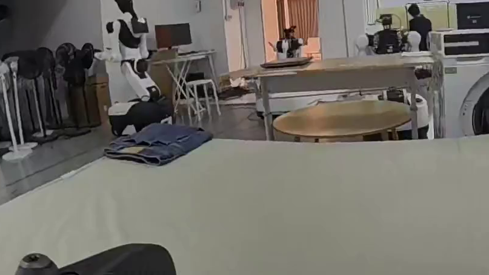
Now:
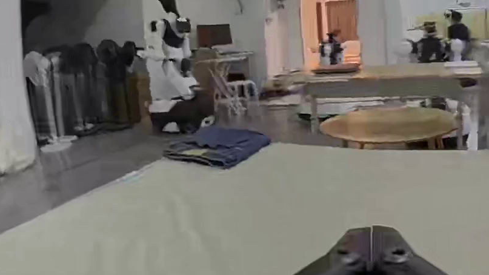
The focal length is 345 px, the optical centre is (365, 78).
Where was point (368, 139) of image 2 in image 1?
[323, 133]
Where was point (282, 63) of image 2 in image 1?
[244, 61]
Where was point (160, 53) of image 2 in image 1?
[117, 54]
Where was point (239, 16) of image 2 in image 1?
[198, 14]
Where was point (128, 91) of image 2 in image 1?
[87, 95]
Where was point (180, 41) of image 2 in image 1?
[136, 42]
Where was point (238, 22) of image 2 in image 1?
[197, 21]
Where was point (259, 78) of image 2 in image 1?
[218, 77]
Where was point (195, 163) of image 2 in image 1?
[131, 161]
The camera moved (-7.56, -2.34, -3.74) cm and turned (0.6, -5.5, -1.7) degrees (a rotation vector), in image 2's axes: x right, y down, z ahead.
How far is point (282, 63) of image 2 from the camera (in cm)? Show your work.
Same point in image 1: (244, 61)
Lens distortion: small
Without the rotation = (244, 61) rotated by (-0.6, 5.5, 1.7) degrees = (281, 62)
Shift in x = 281 - 282 = -1 px, too small to triangulate
Depth by eye ≈ 651.9 cm
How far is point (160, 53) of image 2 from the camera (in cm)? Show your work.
Same point in image 1: (117, 54)
Lens distortion: too large to triangulate
Depth by eye ≈ 326.7 cm
